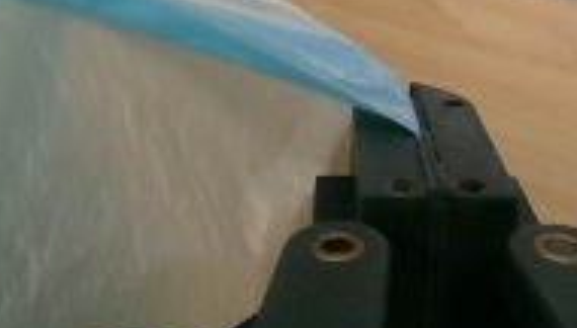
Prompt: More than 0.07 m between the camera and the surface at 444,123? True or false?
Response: True

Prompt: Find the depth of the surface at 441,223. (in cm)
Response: 7.8 cm

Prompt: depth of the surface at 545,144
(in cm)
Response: 28.9 cm

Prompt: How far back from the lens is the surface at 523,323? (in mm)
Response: 67 mm

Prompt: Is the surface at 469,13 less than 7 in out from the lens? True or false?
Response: False

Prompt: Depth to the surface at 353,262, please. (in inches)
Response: 2.7 in

